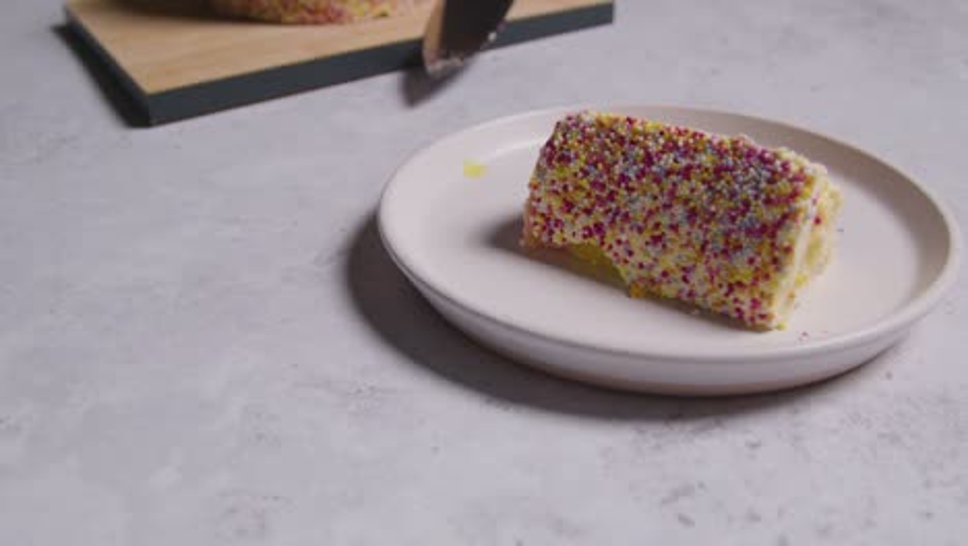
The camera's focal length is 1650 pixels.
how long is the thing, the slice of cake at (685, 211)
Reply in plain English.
At full length, the slice of cake at (685, 211) measures close to 105 millimetres.
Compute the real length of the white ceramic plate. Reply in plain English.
The actual length of the white ceramic plate is close to 197 millimetres.
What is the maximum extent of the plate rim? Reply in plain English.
From one end to the other, the plate rim is roughly 188 millimetres.
